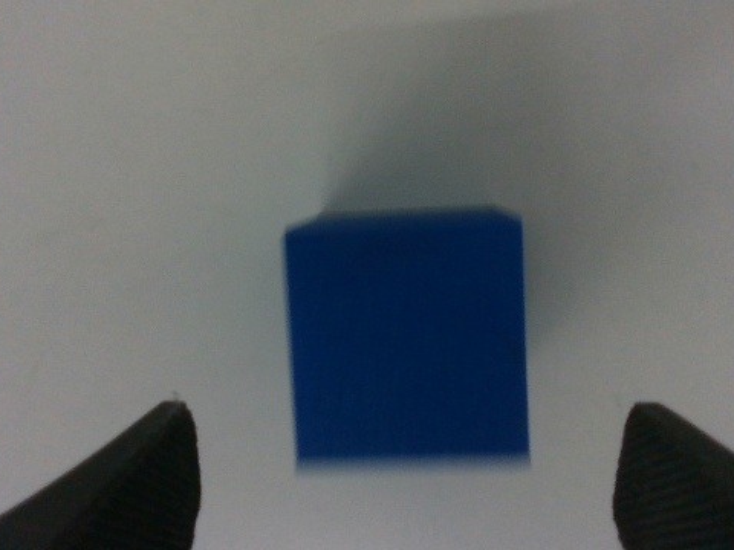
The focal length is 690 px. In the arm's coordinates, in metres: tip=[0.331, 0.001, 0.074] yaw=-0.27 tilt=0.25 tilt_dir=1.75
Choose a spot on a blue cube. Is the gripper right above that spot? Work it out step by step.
Blue cube: pixel (407, 284)
Spot straight below the gripper: (414, 411)
Error right in the picture ≈ -0.002 m
Error up in the picture ≈ 0.026 m
Picture right, in the arm's axes = (cos(yaw), sin(yaw)) = (cos(-0.27), sin(-0.27)) = (0.964, -0.267)
Picture up, in the arm's axes = (-sin(yaw), cos(yaw)) = (0.267, 0.964)
Move = error right · picture right + error up · picture up = -0.002 · (0.964, -0.267) + 0.026 · (0.267, 0.964) = (0.005, 0.026) m
Target = tip + move = (0.331, 0.001) + (0.005, 0.026) = (0.336, 0.027) m
Distance to move = √(0.005² + 0.026²) = 0.026 m
Lined up (within 0.02 m)? 0.026 ≥ 0.02, so no
